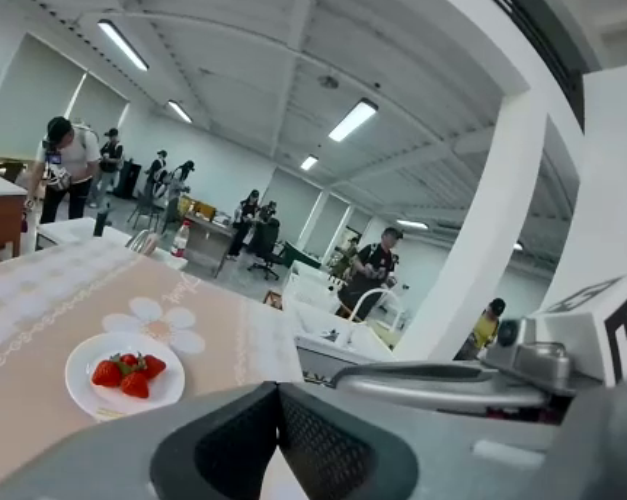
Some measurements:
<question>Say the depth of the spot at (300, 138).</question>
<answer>About 13.4ft</answer>
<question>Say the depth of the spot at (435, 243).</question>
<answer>About 15.8ft</answer>
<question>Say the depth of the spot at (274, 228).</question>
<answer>About 13.7ft</answer>
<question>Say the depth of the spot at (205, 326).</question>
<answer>About 1.3ft</answer>
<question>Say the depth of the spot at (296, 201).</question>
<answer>About 15.9ft</answer>
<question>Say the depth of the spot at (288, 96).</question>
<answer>About 9.2ft</answer>
